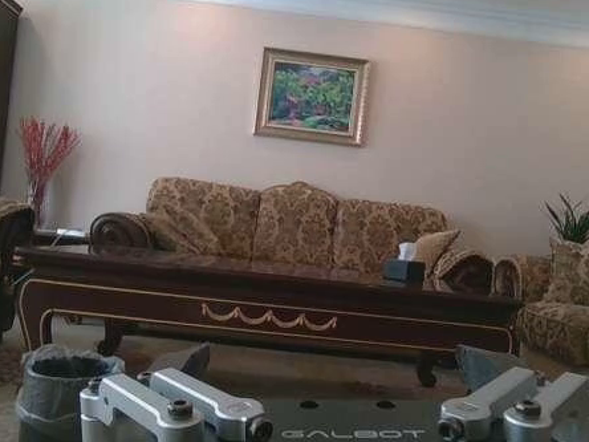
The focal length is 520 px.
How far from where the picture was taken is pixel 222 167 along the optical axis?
3.664 m

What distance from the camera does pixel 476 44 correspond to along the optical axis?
3.702 meters

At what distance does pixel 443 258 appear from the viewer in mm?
2844

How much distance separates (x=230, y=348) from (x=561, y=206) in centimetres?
258.3

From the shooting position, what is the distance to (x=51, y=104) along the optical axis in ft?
12.040

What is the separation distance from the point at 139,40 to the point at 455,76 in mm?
2246

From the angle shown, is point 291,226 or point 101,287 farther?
point 291,226

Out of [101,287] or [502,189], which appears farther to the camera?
[502,189]

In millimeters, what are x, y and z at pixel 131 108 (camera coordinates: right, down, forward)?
(-1135, -788, 3673)

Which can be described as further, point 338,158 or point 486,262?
point 338,158

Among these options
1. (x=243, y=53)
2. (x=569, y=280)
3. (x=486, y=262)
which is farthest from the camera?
(x=243, y=53)

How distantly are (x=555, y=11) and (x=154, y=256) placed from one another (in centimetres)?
337.7

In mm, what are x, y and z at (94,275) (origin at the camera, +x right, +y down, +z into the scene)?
(-632, 173, 1651)

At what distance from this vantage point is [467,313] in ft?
5.410

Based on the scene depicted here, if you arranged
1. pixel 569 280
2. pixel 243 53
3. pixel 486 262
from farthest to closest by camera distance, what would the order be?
pixel 243 53 > pixel 486 262 > pixel 569 280

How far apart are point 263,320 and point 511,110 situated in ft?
9.330

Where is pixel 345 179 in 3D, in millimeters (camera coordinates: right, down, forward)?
(361, -288, 3665)

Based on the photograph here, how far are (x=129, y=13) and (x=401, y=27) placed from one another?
192.1 cm

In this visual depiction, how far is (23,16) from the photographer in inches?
145.13

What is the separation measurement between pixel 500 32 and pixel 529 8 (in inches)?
9.77

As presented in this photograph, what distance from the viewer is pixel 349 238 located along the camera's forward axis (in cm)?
331.9

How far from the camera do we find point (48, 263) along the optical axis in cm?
164.2

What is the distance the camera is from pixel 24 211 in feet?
7.445
